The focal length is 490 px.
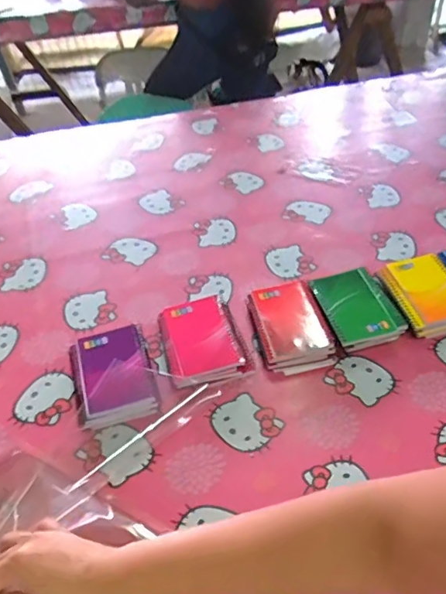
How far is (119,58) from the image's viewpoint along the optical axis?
8.152 ft

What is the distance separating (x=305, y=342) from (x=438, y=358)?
18.3 centimetres

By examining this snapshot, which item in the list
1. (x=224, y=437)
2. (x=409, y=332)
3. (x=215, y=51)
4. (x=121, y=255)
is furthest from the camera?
(x=215, y=51)

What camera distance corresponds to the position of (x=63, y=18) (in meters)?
1.839

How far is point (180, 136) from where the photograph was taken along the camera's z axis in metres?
1.131

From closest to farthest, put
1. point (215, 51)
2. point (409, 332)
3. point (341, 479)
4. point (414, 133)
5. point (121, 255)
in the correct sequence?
point (341, 479) < point (409, 332) < point (121, 255) < point (414, 133) < point (215, 51)

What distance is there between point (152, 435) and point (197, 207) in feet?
1.568

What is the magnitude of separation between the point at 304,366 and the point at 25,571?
0.398 meters

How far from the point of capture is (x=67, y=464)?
563mm

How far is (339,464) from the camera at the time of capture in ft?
1.749

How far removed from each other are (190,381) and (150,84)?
1.980m

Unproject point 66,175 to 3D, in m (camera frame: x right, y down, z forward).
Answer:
(-0.309, -0.235, 1.066)

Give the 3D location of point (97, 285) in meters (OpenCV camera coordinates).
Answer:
(-0.191, -0.013, 0.793)

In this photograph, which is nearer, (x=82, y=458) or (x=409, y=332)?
(x=82, y=458)

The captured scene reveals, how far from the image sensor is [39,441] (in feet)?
1.947

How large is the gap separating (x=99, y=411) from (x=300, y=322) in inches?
11.24

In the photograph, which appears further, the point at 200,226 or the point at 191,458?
the point at 200,226

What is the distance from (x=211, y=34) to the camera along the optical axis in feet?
5.836

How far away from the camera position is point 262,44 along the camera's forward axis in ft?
5.888

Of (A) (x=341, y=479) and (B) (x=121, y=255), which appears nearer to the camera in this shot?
(A) (x=341, y=479)

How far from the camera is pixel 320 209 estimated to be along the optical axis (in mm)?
902

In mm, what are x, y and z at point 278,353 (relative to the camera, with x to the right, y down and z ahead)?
(75, 78, 651)

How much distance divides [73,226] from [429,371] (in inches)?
25.58
